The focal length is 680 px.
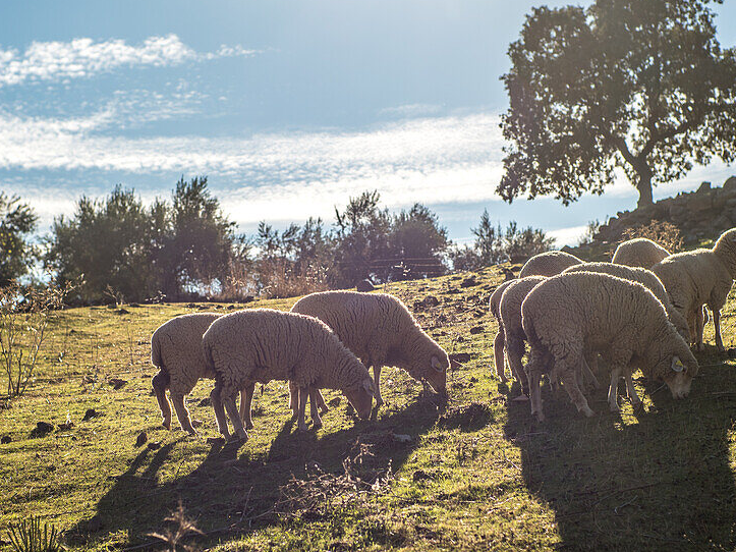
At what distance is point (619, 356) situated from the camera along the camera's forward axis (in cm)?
890

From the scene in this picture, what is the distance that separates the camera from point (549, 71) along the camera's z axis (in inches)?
1411

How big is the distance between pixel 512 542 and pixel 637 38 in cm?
3399

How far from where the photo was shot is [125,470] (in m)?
9.13

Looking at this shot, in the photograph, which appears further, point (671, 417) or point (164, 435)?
point (164, 435)

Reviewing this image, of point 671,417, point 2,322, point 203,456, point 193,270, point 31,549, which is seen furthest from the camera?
point 193,270

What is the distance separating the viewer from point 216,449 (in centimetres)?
966

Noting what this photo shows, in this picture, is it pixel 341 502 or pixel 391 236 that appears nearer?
pixel 341 502

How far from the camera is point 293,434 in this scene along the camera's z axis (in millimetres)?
10090

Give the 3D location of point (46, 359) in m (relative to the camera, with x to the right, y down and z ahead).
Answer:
(-8.10, 2.12, 17.72)

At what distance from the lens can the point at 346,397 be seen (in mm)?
11863

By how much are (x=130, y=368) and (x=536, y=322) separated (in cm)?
1137

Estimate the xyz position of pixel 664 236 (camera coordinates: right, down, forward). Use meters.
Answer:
(8.68, -1.15, 19.31)

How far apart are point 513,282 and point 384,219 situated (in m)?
38.2

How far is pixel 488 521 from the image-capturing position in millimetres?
6051

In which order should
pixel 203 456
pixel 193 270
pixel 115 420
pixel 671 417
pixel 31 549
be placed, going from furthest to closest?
1. pixel 193 270
2. pixel 115 420
3. pixel 203 456
4. pixel 671 417
5. pixel 31 549

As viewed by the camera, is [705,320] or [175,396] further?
[705,320]

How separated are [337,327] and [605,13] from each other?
29.5m

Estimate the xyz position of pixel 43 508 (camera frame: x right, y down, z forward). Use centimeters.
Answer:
(-369, 266, 792)

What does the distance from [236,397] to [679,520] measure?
21.6 feet

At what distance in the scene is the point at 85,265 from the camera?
4039 cm

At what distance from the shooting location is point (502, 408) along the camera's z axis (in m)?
9.84

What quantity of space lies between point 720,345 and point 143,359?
1371 cm
